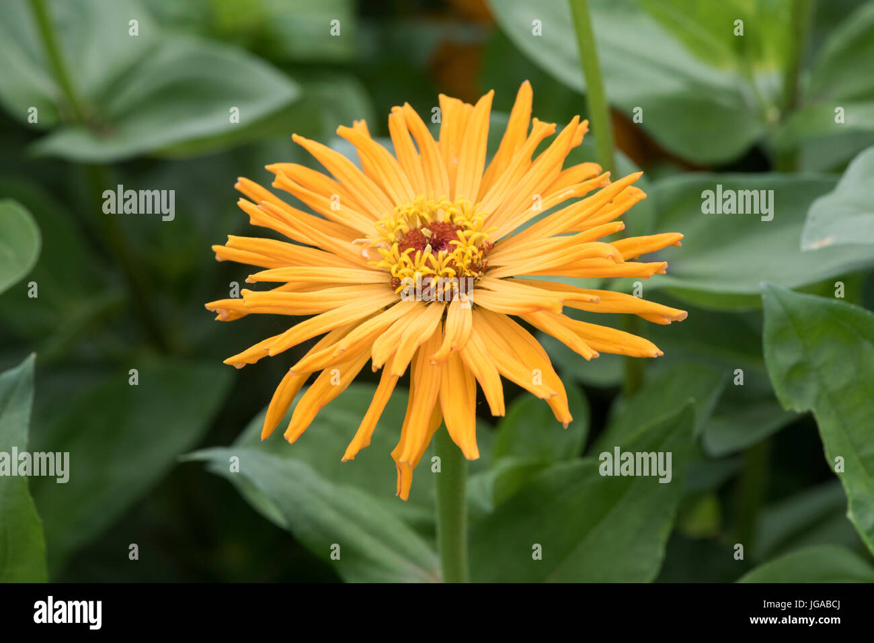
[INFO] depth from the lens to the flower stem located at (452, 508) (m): 0.24
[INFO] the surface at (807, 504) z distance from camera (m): 0.34
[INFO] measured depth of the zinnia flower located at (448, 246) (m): 0.24
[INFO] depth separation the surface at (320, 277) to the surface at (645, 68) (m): 0.11
